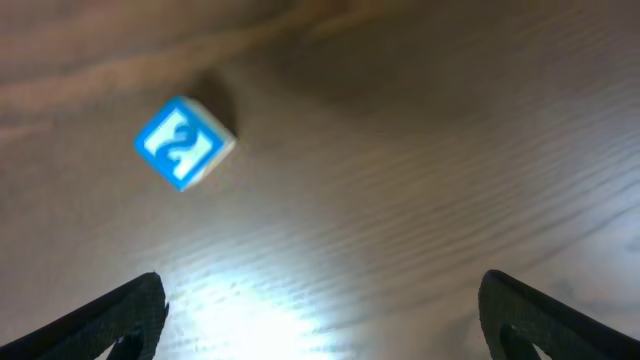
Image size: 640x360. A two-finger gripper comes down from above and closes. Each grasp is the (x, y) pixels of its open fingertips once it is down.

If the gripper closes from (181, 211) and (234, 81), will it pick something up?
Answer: Yes

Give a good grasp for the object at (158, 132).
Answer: [[160, 179], [233, 103]]

